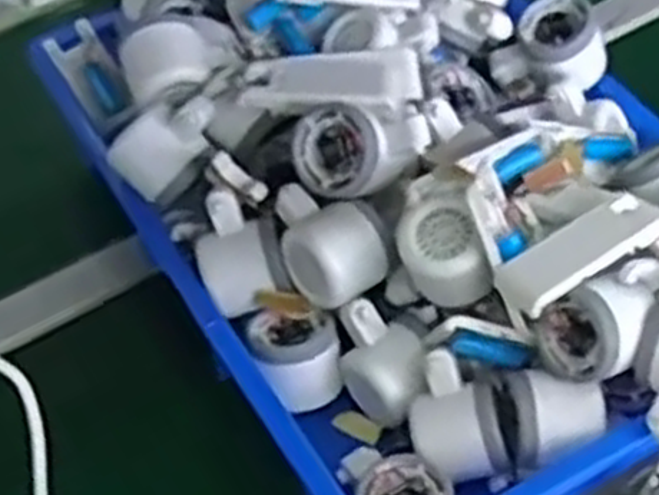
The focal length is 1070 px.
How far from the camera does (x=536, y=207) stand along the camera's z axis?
0.666 m

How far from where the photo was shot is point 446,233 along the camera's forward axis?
0.648 metres

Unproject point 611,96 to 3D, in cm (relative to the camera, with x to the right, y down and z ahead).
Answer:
(21.4, -11.2, 81.3)

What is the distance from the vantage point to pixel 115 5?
90.6 cm

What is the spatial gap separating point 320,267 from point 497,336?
122mm

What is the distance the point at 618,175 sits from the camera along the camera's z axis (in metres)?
0.731

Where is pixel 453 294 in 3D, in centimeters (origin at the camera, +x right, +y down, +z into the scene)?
(7.7, 3.0, 65.3)

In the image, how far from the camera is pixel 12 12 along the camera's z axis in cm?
102.4

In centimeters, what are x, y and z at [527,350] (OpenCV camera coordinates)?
(12.4, 6.4, 65.5)

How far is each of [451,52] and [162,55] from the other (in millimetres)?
216

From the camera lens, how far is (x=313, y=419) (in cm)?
69.1

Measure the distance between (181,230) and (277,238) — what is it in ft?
0.257

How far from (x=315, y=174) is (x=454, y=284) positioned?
0.392 ft

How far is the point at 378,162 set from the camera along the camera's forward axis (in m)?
0.683

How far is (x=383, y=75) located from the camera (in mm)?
731

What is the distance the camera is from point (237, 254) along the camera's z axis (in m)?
0.710
